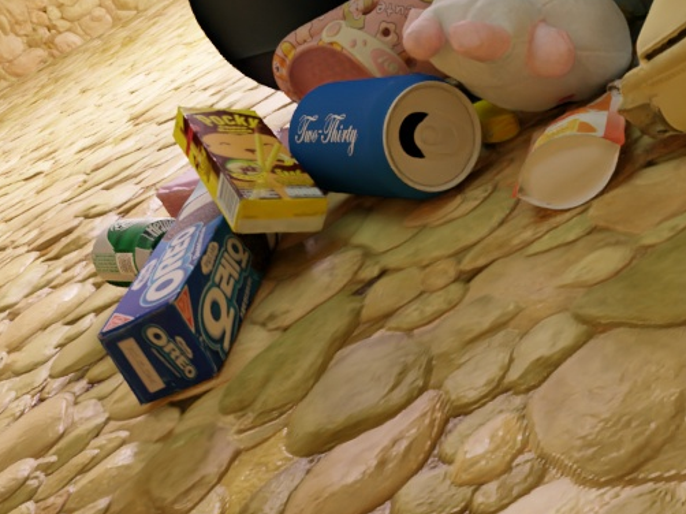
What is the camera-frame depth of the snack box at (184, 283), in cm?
82.2
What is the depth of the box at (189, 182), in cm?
102.5
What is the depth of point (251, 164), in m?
0.834
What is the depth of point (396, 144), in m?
0.793
